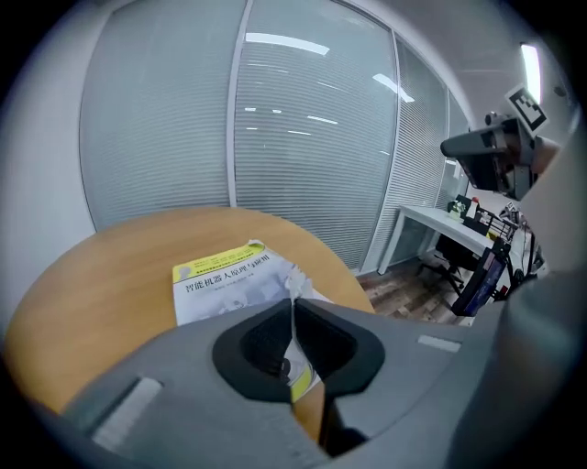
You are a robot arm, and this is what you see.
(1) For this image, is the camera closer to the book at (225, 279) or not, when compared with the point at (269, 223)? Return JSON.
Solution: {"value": true}
